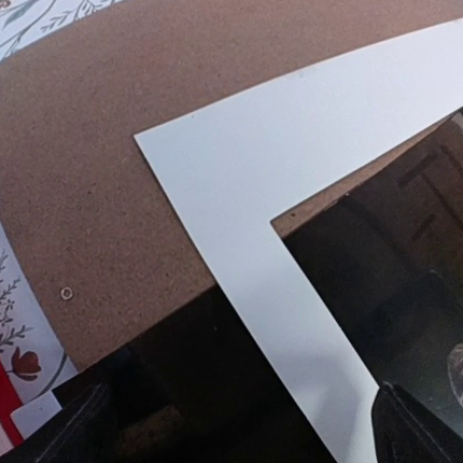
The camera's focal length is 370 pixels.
Getting the fingertips onto the brown backing board located at 56,113 requires moving 74mm left, 71mm up and 71mm forward.
From the end effector fingertips to the white strip located at 240,159 it is 82mm.
